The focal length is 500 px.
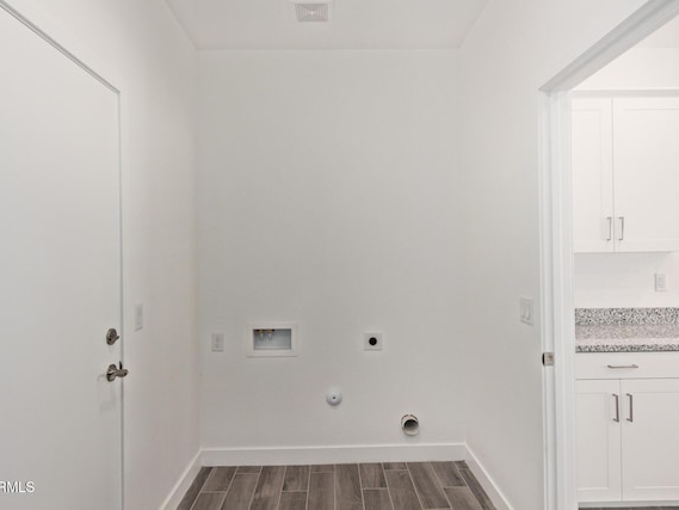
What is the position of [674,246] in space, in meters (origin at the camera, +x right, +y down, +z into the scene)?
(1.87, -0.05, 2.79)

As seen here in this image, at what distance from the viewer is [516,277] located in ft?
7.52

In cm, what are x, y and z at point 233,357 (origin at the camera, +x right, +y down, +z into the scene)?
(-67, 65, 311)

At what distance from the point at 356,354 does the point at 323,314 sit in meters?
0.32

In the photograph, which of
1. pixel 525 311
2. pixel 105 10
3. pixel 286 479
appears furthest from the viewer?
pixel 286 479

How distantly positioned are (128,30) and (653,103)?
2.73 meters

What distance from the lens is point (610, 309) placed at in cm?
313

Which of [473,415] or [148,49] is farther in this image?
[473,415]

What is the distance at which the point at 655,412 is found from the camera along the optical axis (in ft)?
8.27

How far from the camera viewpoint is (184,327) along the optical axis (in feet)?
9.14

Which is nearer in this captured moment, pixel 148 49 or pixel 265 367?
pixel 148 49

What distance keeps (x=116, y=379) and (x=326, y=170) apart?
1.80 metres

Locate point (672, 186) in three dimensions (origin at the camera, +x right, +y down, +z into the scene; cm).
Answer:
(186, -38, 280)

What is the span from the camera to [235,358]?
3107mm

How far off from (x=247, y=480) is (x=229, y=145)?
2021 millimetres

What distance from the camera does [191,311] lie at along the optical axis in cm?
294

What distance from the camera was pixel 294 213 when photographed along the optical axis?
3127 mm

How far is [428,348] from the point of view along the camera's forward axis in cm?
317

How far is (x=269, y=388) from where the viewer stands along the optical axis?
10.2ft

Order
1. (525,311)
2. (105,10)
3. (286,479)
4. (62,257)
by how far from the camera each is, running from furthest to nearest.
(286,479), (525,311), (105,10), (62,257)

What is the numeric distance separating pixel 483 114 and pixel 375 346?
153 cm

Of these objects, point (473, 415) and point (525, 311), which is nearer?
point (525, 311)

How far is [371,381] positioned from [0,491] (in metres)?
2.22
